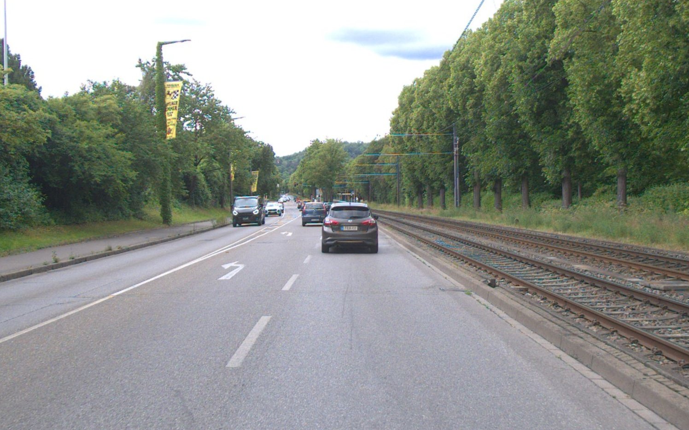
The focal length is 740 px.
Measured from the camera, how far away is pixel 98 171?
105 ft

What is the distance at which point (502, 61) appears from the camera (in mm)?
47843

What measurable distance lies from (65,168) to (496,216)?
30.3 m

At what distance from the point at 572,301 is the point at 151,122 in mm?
32678

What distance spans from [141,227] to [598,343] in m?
35.3

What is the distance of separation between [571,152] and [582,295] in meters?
29.0

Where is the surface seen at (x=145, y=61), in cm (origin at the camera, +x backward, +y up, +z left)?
(-4665, 918, 1242)

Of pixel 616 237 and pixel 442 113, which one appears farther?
pixel 442 113

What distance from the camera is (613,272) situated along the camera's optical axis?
1652cm

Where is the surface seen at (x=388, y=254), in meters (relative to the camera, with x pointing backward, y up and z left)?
(-22.42, -1.13, -1.32)

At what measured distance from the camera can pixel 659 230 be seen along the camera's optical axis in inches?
1011

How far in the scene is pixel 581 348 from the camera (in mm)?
7488

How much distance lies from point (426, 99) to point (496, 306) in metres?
63.4

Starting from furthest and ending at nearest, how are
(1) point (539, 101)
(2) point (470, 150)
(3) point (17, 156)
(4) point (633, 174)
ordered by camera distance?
(2) point (470, 150) > (1) point (539, 101) > (4) point (633, 174) > (3) point (17, 156)

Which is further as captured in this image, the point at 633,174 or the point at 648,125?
the point at 633,174

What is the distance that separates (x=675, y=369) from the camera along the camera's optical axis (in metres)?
7.24

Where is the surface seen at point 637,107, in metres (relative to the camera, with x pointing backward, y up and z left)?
(-30.86, 4.31, -12.31)

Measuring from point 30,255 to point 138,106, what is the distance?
19.0 m

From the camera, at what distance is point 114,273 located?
17582mm

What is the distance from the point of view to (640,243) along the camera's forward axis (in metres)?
23.9

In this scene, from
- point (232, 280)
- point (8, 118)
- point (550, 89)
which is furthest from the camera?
point (550, 89)

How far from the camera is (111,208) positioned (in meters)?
40.9
